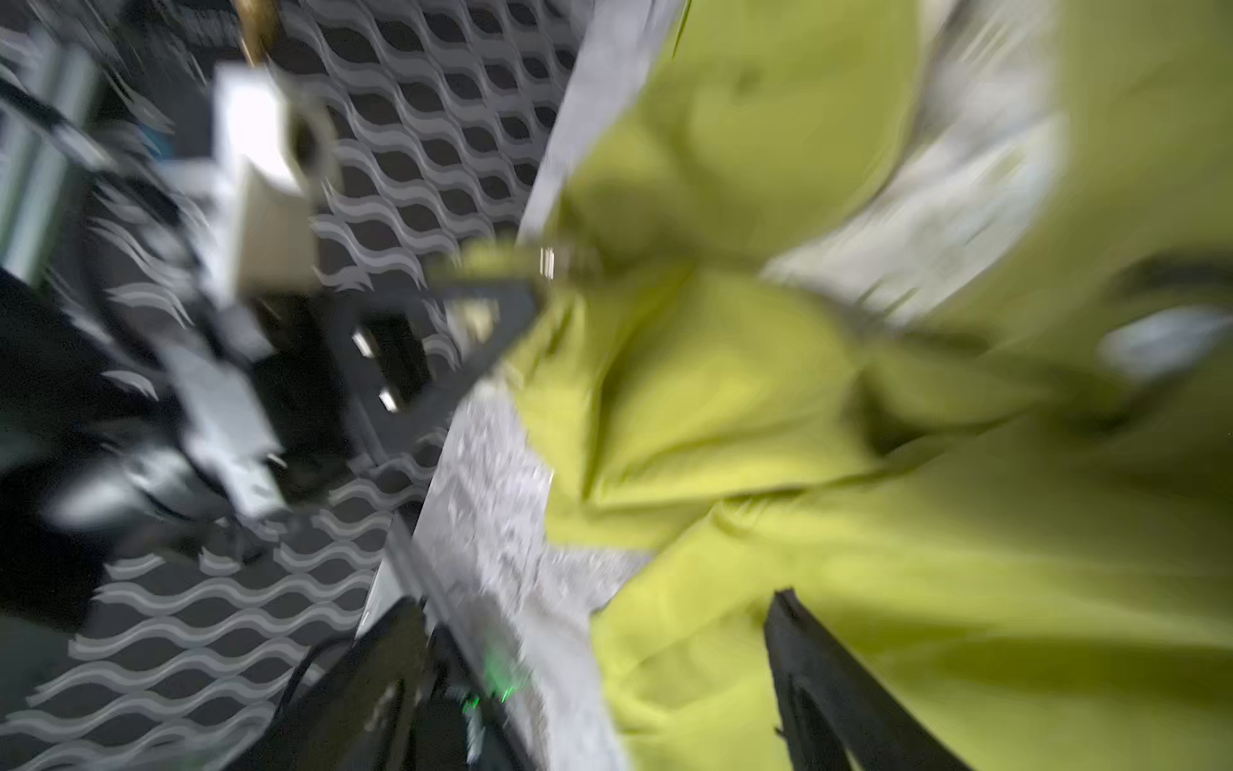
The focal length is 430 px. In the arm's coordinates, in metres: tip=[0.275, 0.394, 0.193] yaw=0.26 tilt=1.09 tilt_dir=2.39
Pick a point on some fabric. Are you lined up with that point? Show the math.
Fabric: at (725, 440)
Spot straight below the gripper: (829, 590)
Gap right in the picture ≈ -0.034 m
Gap up in the picture ≈ 0.068 m
Picture right, in the arm's axes = (cos(yaw), sin(yaw)) = (cos(0.26), sin(0.26)) = (0.966, 0.257)
Picture up, in the arm's axes = (-sin(yaw), cos(yaw)) = (-0.257, 0.966)
Move = gap right * picture right + gap up * picture up = -0.034 * (0.966, 0.257) + 0.068 * (-0.257, 0.966) = (-0.050, 0.057) m
New position = tip + move = (0.275, 0.394) + (-0.050, 0.057) = (0.225, 0.451) m
Length of the move = sqrt((-0.050)^2 + 0.057^2) = 0.076 m
Lined up (within 0.02 m)? 0.076 >= 0.02, so no
